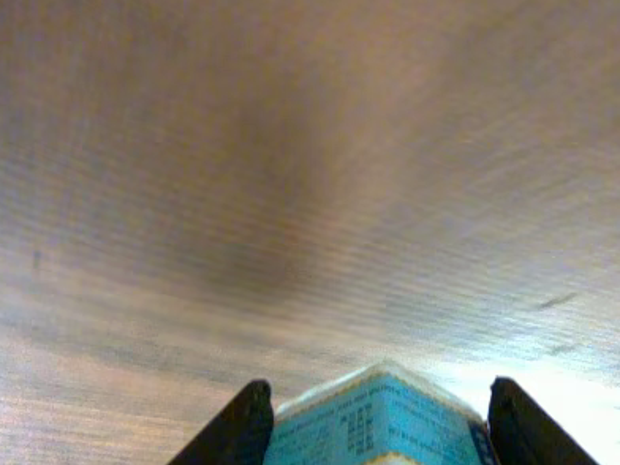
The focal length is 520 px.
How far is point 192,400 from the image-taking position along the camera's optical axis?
0.440ft

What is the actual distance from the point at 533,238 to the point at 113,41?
110 mm

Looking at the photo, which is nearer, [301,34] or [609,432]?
[301,34]

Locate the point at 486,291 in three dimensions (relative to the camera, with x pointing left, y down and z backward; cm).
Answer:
(-4.8, 1.6, -13.4)

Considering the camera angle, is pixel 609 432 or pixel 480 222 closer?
pixel 480 222

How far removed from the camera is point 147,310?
128mm

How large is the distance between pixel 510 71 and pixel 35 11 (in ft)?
0.34

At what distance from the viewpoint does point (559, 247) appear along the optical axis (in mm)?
133

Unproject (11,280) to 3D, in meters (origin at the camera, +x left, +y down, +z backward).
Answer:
(0.065, 0.011, -0.123)

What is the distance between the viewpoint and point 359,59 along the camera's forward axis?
117 millimetres

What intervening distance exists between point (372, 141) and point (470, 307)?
5.2 centimetres

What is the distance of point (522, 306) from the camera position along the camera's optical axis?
0.14m

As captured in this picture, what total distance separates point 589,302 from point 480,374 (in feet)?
0.12

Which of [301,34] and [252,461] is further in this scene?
[301,34]

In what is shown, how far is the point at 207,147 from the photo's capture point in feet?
0.39

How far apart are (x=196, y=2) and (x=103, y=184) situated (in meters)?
0.04

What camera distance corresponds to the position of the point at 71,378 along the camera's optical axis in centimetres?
13.0

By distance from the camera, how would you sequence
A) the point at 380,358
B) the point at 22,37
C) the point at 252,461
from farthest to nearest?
the point at 380,358
the point at 22,37
the point at 252,461

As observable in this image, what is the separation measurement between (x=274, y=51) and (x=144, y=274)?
59 mm

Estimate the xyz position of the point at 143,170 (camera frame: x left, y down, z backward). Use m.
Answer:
(0.036, -0.014, -0.120)

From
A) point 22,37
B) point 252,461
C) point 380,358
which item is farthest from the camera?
point 380,358

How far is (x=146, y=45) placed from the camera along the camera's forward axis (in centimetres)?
11.4

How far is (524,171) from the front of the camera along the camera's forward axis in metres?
0.13
